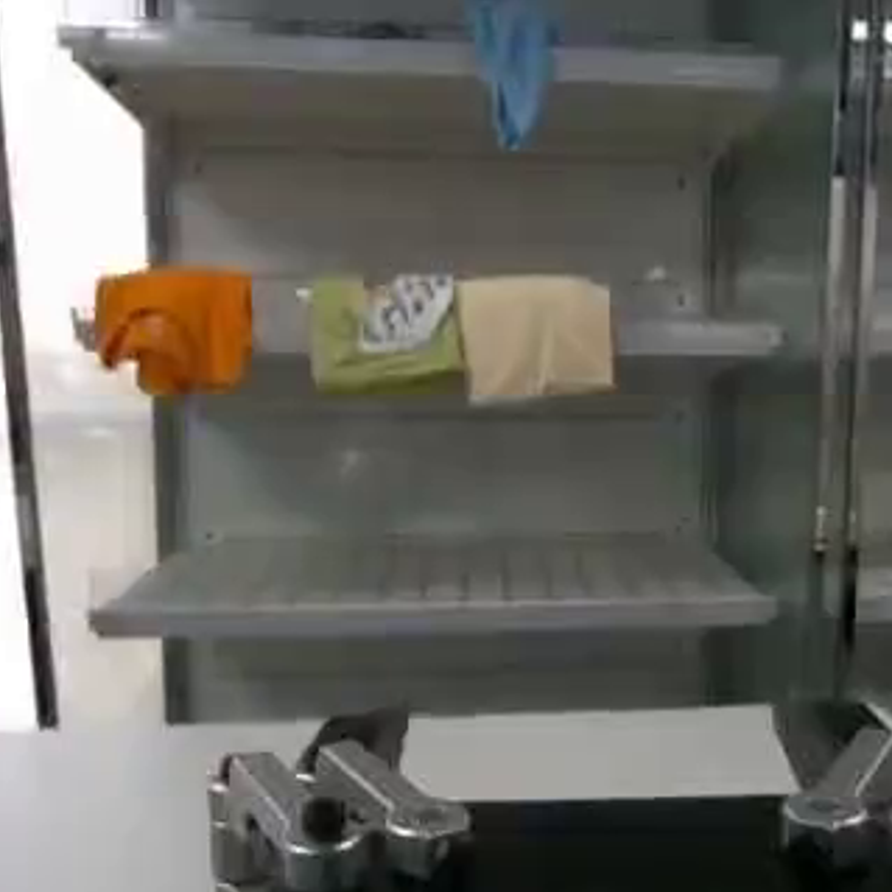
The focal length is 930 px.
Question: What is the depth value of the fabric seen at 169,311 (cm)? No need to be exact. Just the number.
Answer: 113

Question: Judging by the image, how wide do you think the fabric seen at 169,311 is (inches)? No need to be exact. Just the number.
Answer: 7

